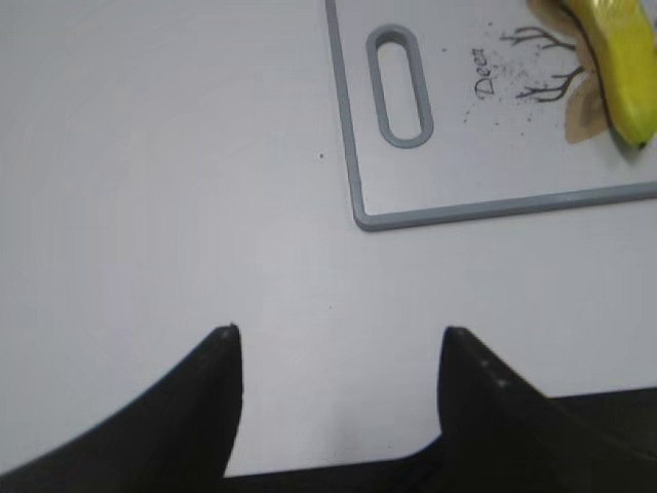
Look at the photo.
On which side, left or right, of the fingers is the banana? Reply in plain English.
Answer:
Right, judging by the image.
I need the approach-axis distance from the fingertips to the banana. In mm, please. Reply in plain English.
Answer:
293 millimetres ahead.
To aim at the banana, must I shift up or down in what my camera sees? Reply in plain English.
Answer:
Up in the wrist-cam view.
